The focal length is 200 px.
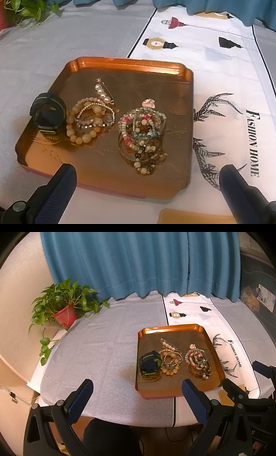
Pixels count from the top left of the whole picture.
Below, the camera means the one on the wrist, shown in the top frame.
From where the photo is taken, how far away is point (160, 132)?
0.868 ft

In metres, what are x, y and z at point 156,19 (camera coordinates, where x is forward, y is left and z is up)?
(0.534, -0.053, 0.278)

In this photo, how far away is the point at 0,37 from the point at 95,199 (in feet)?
2.162

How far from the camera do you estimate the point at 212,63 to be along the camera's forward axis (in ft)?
1.274

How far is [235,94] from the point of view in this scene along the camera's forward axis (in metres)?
0.326

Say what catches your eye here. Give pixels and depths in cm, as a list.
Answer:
- tray (111, 181): 23.5 cm

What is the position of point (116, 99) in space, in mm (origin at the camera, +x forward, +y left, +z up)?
(326, 35, 21)

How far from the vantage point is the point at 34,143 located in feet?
0.896

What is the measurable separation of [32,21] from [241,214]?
31.07 inches

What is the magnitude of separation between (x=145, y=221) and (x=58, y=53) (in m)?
0.409

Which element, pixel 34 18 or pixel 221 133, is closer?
pixel 221 133

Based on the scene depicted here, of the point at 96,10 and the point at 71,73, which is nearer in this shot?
the point at 71,73

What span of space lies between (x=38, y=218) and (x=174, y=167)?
20.1 cm

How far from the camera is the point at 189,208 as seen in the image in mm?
207

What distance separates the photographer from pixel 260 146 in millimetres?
253

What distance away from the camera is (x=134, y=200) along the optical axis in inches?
8.55

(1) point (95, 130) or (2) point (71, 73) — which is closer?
(1) point (95, 130)

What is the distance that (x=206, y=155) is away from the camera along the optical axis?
0.252 metres
